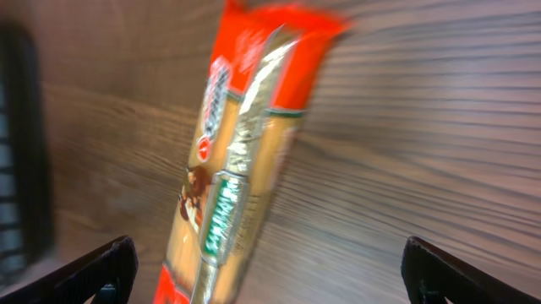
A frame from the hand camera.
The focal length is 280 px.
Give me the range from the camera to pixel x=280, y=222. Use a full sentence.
From where the picture was taken, pixel x=280, y=222 is about 9.2 in away.
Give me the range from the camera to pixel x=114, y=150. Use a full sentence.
From where the picture was taken, pixel x=114, y=150 is about 12.2 in away.
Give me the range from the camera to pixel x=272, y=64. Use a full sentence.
From where the picture was taken, pixel x=272, y=64 is about 6.6 in away.
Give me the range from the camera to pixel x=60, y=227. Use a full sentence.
From where the picture was taken, pixel x=60, y=227 is about 15.2 in away.
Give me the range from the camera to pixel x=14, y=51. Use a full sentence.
From where the picture was taken, pixel x=14, y=51 is about 12.6 in away.
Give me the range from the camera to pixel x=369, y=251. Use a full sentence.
From where the picture was taken, pixel x=369, y=251 is about 8.1 in away.
